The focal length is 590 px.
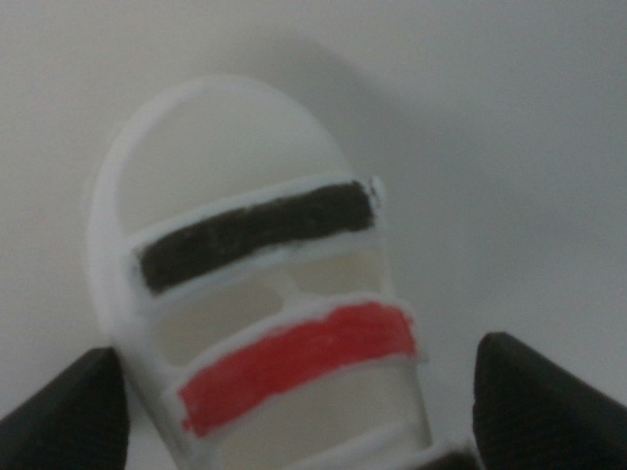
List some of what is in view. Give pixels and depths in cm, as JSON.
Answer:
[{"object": "shoe", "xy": [259, 300], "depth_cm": 9.9}]

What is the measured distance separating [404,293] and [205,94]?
0.210 feet

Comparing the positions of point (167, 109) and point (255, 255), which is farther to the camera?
point (167, 109)

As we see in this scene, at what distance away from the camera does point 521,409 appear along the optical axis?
3.94 inches

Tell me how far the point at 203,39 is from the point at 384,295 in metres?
0.069

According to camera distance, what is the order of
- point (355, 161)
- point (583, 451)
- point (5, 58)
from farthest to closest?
point (355, 161) > point (5, 58) > point (583, 451)

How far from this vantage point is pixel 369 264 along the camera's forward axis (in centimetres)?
13.6

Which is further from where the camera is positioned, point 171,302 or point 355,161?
point 355,161

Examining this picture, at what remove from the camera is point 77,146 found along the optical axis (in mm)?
116

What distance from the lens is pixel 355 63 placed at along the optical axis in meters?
0.133

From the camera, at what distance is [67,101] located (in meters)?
0.115

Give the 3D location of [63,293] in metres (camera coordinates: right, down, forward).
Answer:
(-0.050, 0.012, 0.116)

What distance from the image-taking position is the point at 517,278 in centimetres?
15.1

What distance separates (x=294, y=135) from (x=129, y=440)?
0.240 feet

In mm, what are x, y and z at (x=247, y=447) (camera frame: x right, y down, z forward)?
(-11, 36, 99)

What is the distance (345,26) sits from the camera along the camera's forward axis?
5.20 inches

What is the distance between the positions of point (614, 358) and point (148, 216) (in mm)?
128

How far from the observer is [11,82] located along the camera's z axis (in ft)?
0.366
